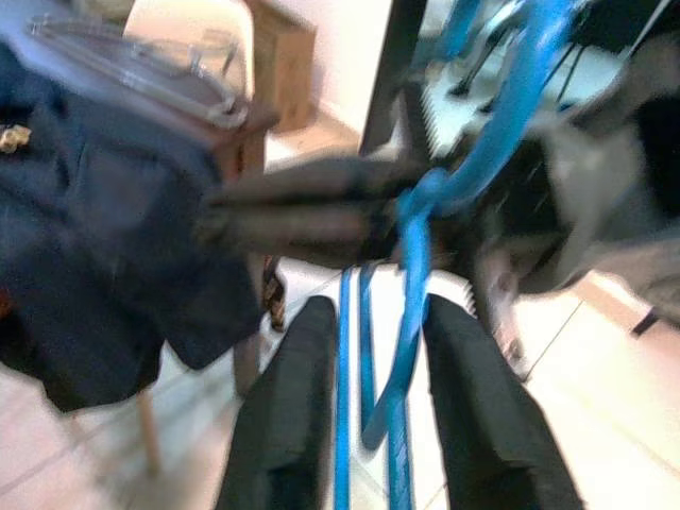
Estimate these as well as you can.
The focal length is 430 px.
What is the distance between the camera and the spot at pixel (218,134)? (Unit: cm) Roughly 45.2 centimetres
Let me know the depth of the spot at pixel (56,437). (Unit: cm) Roughly 86.0 centimetres
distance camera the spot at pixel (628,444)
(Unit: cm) Roughly 104.5 centimetres
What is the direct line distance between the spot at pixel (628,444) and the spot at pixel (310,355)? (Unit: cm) Roughly 126.4 centimetres
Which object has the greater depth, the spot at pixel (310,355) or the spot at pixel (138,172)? The spot at pixel (138,172)
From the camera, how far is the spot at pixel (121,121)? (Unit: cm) Roughly 38.5 centimetres
